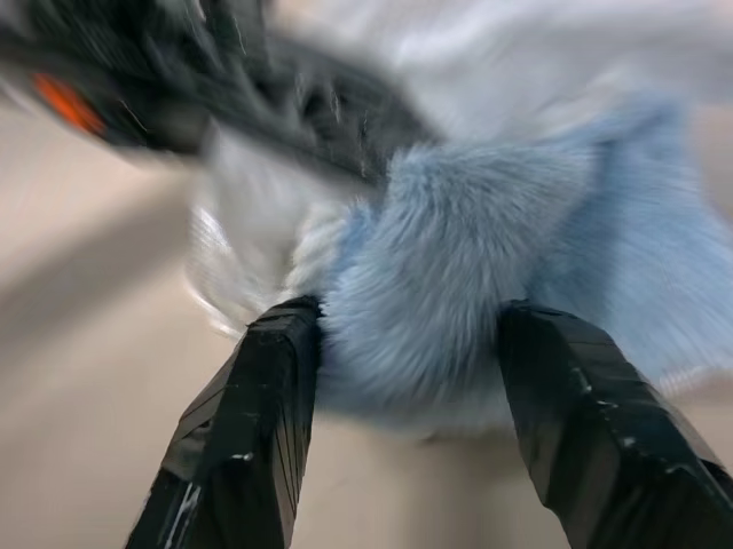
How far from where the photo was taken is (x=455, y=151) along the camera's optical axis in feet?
0.267

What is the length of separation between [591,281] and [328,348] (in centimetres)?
5.7

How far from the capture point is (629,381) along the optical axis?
0.063 meters

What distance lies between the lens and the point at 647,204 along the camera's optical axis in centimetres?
10.3

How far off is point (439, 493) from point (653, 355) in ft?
0.185

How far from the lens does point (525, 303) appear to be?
8.4 cm

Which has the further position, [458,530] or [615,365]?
[458,530]

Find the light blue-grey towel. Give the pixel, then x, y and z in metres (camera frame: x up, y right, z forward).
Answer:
(480,263), at (0.002, 0.022, 0.083)

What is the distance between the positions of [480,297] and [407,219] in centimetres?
2.0

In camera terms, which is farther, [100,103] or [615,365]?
[100,103]

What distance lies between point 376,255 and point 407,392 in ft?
0.090

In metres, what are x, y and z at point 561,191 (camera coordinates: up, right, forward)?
(0.017, 0.041, 0.091)

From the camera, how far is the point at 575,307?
0.094 meters

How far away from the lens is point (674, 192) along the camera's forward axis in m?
0.104

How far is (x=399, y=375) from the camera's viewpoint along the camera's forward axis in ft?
0.278

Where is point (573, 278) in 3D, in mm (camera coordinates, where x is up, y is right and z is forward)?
(-1, 44, 94)

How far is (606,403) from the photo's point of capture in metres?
0.060
